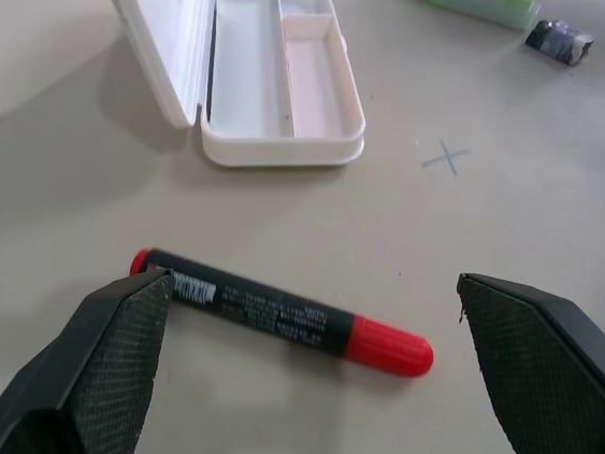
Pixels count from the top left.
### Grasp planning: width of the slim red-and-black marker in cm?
1.6cm

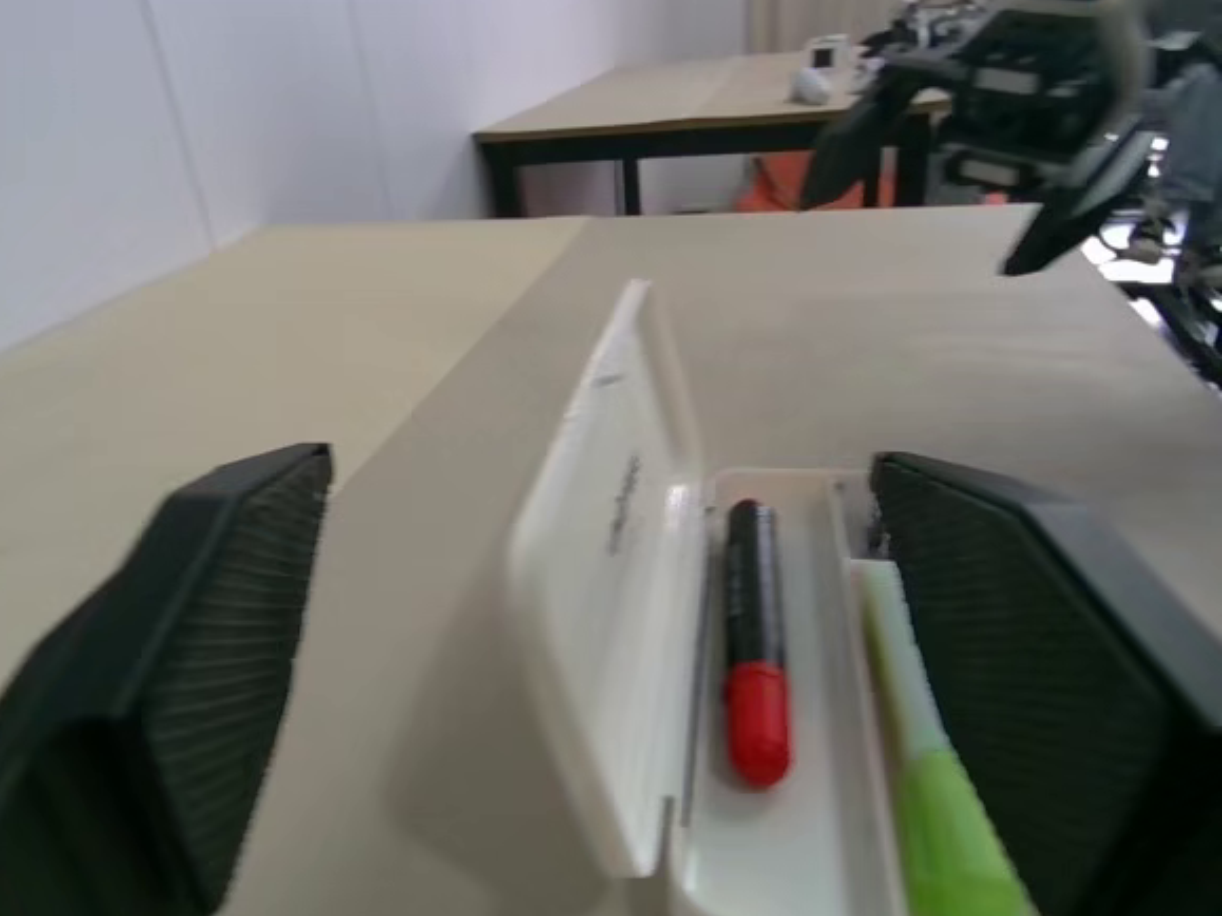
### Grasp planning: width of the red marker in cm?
1.7cm

